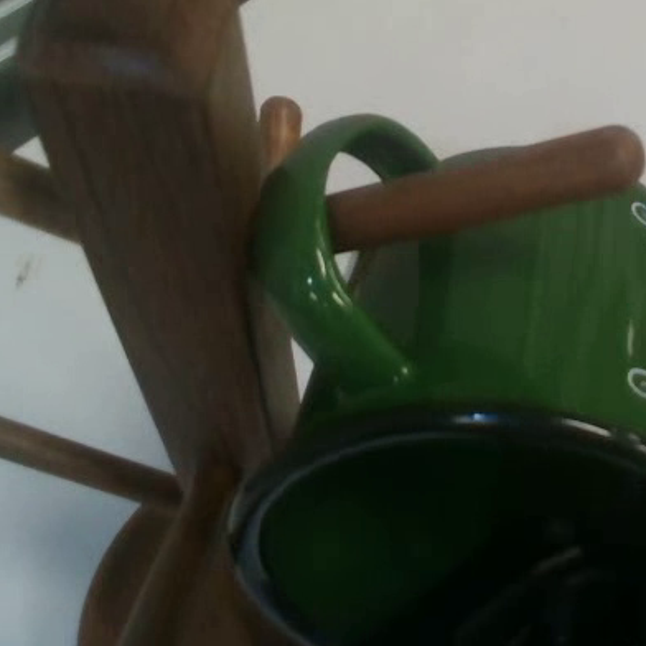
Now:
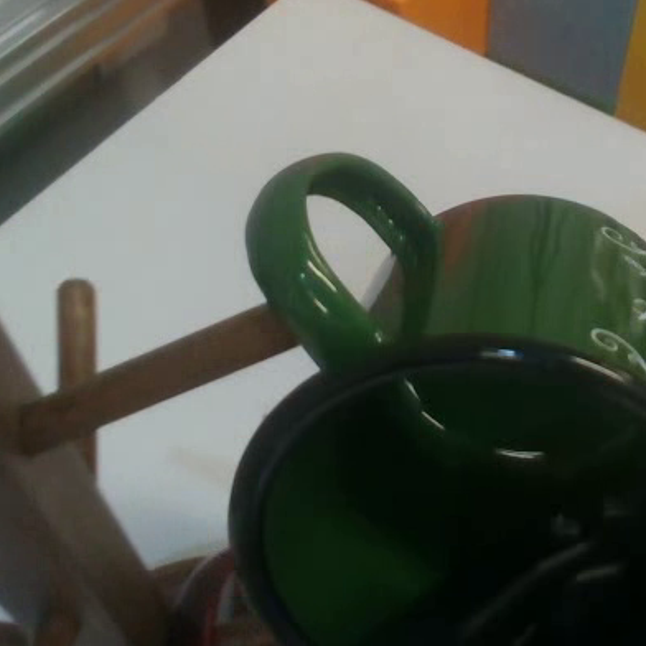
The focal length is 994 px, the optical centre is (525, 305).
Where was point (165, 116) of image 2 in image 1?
out of view
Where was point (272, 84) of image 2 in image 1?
out of view
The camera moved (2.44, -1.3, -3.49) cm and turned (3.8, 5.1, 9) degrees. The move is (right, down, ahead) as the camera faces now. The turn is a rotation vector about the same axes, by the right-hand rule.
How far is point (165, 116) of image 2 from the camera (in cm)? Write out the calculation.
In image 1: out of view, so can't triangulate
Depth ≈ 60.8 cm
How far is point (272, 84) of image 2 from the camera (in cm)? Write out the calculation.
In image 1: out of view, so can't triangulate
Depth ≈ 63.1 cm
